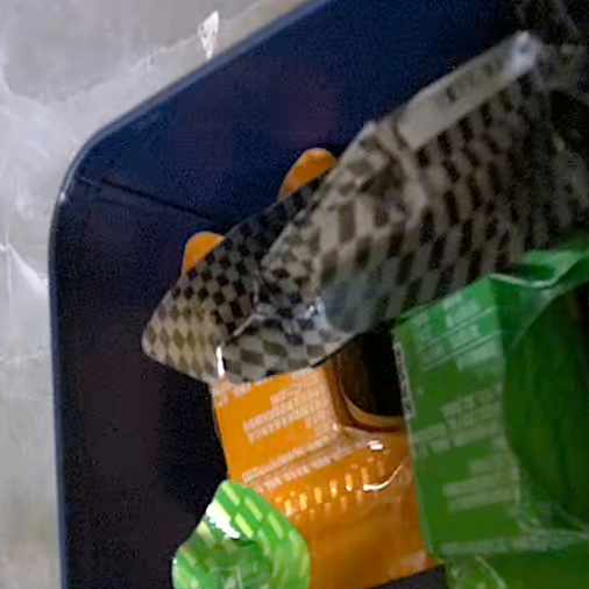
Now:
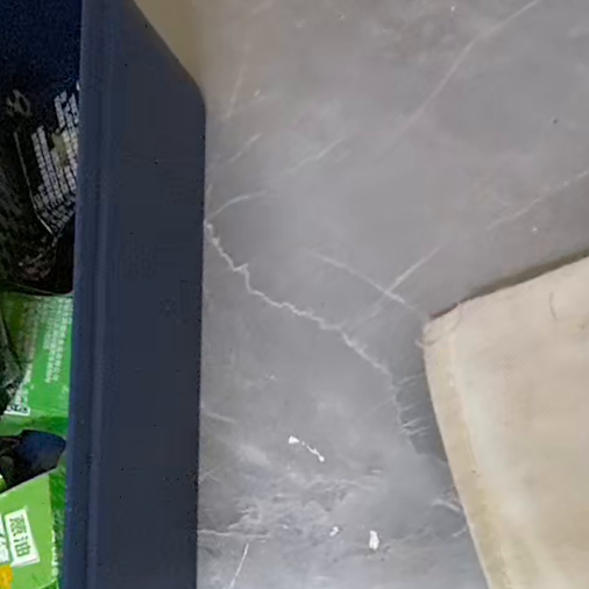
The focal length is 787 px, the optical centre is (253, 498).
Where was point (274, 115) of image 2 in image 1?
out of view
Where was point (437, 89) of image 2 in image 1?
out of view
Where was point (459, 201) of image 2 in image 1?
out of view
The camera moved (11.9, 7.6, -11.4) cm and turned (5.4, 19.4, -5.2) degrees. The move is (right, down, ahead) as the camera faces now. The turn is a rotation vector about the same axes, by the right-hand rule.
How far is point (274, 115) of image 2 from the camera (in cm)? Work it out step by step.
In image 1: out of view, so can't triangulate
Depth by eye ≈ 23.8 cm
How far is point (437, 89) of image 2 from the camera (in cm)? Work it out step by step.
In image 1: out of view, so can't triangulate
Depth by eye ≈ 22.1 cm
